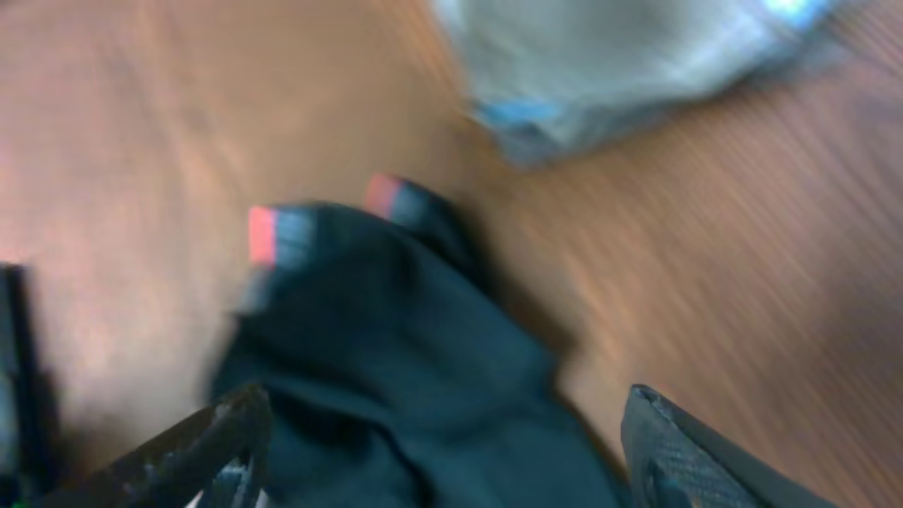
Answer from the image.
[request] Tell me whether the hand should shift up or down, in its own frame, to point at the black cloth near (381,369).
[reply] Down.
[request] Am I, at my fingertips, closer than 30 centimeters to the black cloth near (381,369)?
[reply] Yes.
